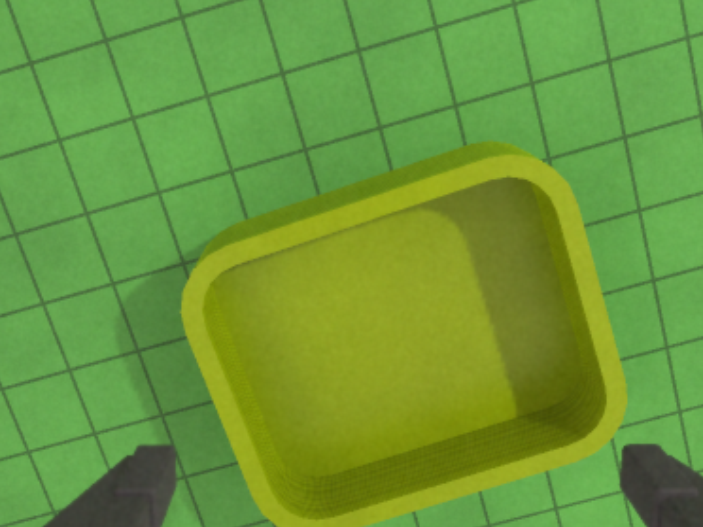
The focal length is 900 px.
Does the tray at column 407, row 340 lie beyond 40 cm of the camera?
nope

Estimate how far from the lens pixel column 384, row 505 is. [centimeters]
24.0 cm

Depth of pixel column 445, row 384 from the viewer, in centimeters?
25.8 cm

